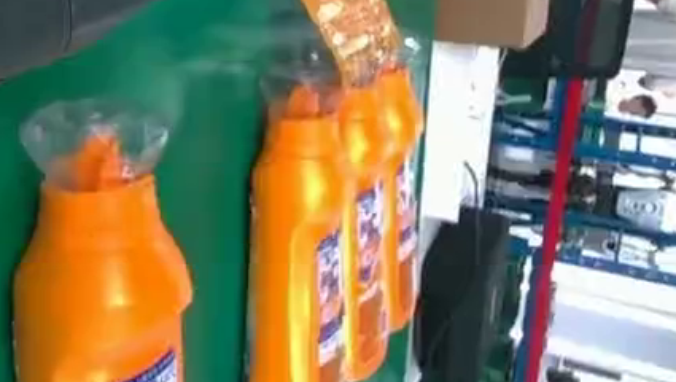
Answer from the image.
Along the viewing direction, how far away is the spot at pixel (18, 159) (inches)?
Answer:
12.3 in.
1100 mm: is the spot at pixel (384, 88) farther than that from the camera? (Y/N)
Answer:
N.
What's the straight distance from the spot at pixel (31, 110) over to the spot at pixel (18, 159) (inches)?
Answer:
0.9 in.
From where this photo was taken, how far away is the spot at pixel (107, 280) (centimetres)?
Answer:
31.9 cm.
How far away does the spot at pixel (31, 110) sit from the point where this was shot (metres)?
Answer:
0.313 m.
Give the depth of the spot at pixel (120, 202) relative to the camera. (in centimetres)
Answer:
31.7 cm.
